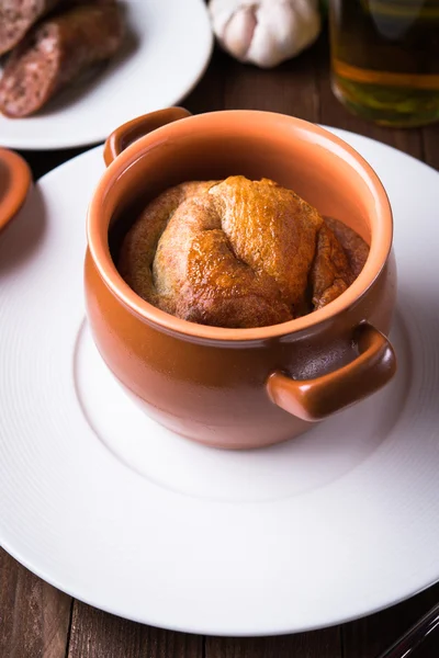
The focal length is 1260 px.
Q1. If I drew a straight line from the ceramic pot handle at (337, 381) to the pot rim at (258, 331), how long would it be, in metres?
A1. About 0.034 m.

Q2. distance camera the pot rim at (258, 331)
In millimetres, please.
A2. The depth is 462 mm.

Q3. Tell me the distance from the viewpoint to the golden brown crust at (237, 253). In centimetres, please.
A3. 50.0 cm or so.

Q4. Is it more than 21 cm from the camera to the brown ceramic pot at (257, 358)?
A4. Yes

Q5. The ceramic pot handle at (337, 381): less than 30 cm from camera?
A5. No

